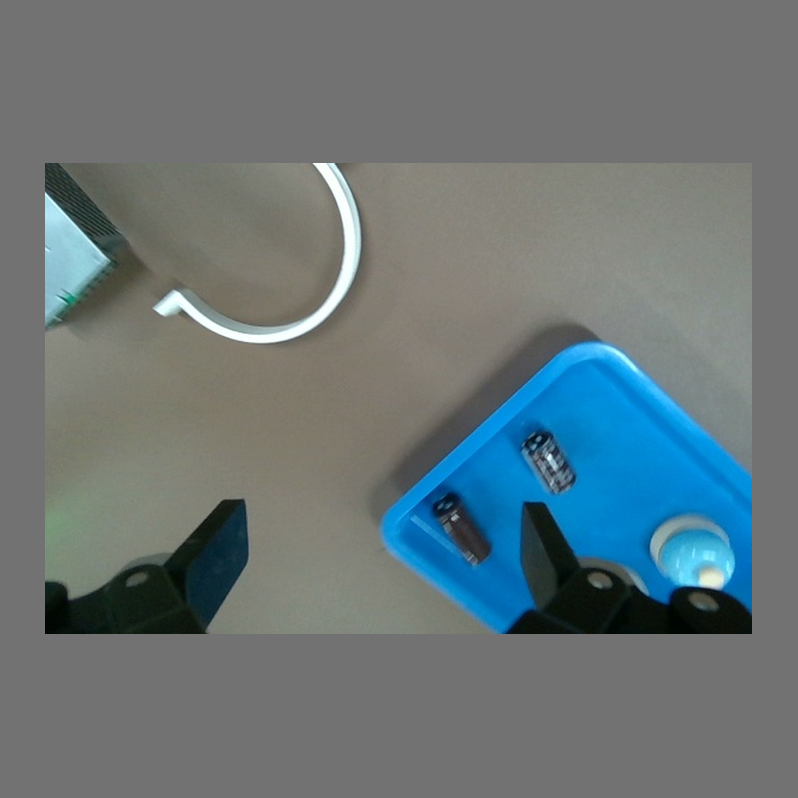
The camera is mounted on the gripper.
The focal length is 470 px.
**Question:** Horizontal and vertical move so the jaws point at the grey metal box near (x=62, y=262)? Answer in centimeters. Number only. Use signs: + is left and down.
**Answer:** [+25, -11]

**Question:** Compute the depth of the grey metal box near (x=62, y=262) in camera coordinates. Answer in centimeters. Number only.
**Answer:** 34

